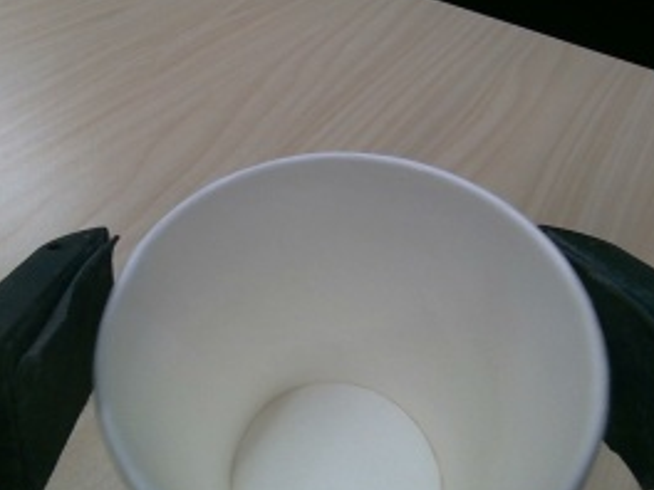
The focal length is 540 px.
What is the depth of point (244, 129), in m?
0.247
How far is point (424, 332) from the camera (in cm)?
10.3
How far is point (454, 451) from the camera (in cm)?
10.4
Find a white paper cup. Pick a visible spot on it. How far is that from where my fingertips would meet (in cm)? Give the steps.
Where the fingertips would meet: at (314, 253), depth ≈ 11.2 cm
White paper cup: at (350, 367), depth ≈ 12.8 cm
Ahead = object depth - fingertip depth = 12.8 - 11.2 = 1.6 cm
Right of the fingertips ≈ 1.0 cm
Down from the fingertips ≈ 2.8 cm
Distance = √(ahead² + right² + down²) = √(1.6² + 1.0² + 2.8²) = 3.4 cm
